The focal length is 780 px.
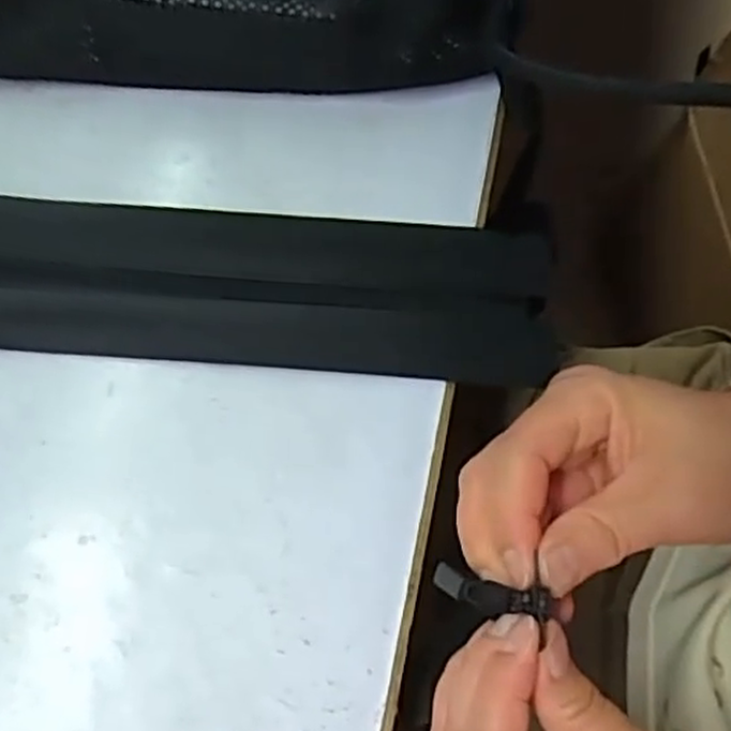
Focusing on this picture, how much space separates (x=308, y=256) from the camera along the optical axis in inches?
14.22

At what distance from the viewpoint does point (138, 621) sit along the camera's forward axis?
0.966 feet

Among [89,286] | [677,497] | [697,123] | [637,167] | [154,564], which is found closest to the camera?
[677,497]

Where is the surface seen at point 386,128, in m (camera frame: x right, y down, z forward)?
(0.008, -0.118, 0.400)

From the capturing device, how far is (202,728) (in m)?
0.281

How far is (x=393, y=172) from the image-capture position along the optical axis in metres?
0.389

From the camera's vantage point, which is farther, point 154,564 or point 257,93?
point 257,93

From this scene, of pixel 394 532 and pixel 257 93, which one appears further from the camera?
pixel 257 93

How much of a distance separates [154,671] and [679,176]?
1047 millimetres

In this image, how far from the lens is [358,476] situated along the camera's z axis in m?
0.330

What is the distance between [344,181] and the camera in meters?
0.385

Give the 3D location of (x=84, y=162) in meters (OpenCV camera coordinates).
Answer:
(-0.140, -0.101, 0.374)

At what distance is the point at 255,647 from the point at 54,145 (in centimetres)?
26.1

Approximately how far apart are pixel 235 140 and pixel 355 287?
0.339 feet

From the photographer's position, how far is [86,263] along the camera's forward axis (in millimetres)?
351

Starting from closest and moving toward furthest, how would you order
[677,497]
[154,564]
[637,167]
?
1. [677,497]
2. [154,564]
3. [637,167]

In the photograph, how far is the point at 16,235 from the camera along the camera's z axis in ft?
1.148

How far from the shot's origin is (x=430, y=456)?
0.335 meters

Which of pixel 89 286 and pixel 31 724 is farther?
pixel 89 286

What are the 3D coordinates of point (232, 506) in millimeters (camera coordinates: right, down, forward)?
(-56, 59, 317)

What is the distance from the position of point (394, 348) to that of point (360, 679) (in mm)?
138

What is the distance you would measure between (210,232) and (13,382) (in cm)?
11.4

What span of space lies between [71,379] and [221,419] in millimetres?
70
